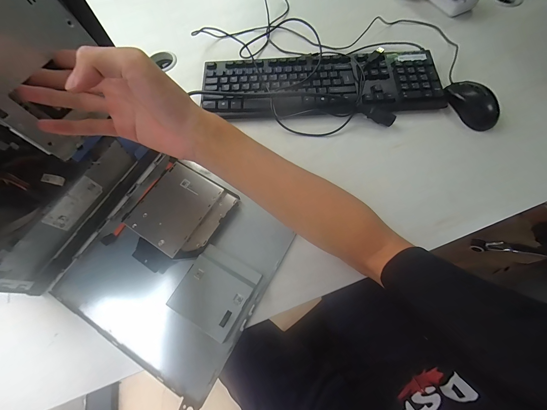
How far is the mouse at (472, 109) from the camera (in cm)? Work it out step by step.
Endpoints: (456, 82), (491, 128)
Physical span ≈ 10.5 cm
Apparent span = √((491 − 456)² + (128 − 82)²) = 58 px
Focal length ≈ 240 px
Depth = focal length × physical span ÷ apparent span = 240 × 10.5 ÷ 58 = 43.4 cm
